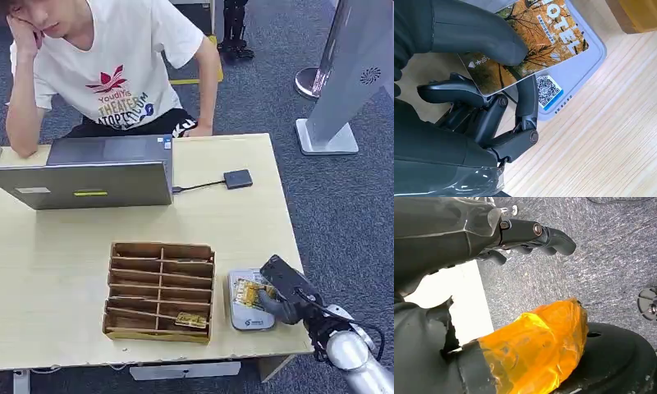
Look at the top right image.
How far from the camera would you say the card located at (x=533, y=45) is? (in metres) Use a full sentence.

From where the picture was taken, the card located at (x=533, y=45) is about 0.121 metres away.

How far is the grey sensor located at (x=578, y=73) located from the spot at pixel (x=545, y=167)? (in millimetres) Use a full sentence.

Taking depth into account, the grey sensor located at (x=578, y=73) and the spot at pixel (x=545, y=167) are 112 millimetres apart.

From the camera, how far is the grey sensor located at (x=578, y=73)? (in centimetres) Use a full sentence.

In this image, the depth of the grey sensor located at (x=578, y=73) is roughly 15.4 centimetres.

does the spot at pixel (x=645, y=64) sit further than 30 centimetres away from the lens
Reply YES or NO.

NO

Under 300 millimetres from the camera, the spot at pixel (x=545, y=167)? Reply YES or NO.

YES

